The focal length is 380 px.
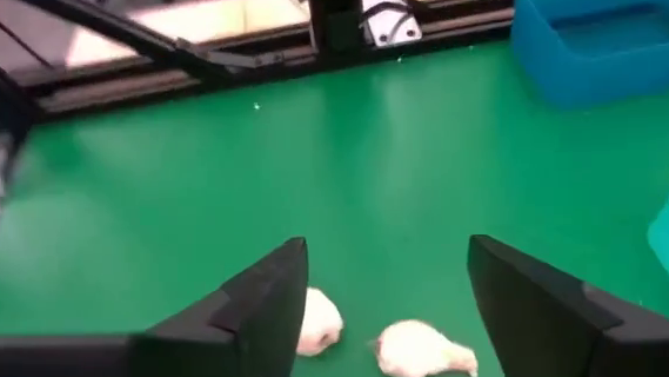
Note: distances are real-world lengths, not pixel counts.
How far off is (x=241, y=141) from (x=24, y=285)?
0.228 metres

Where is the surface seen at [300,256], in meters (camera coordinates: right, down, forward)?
(-0.009, 0.017, 0.098)

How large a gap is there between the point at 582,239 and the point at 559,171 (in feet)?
0.220

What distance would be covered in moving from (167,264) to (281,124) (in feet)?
0.576

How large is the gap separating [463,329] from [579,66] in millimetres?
243

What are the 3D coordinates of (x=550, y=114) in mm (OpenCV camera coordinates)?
(212, -72, 366)

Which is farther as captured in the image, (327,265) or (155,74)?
(155,74)

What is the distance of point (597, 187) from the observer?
1.043 feet

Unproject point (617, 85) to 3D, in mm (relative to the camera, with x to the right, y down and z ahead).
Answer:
(262, -95, 342)

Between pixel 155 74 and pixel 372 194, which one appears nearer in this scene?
pixel 372 194

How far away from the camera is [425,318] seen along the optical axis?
0.280 meters

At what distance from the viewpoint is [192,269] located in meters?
0.327

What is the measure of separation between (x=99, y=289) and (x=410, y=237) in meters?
0.267

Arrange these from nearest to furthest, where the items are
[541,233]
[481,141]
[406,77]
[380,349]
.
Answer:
1. [380,349]
2. [541,233]
3. [481,141]
4. [406,77]

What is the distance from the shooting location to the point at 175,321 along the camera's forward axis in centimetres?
6.5

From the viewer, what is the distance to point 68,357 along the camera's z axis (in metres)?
0.038

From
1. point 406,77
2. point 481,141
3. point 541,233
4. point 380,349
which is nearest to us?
point 380,349

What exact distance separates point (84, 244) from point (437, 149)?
1.118 feet

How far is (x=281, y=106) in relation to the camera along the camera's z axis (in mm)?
419

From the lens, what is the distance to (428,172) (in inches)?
13.77

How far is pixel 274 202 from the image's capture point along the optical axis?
13.92 inches

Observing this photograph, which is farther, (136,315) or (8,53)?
(8,53)

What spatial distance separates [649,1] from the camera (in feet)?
1.324
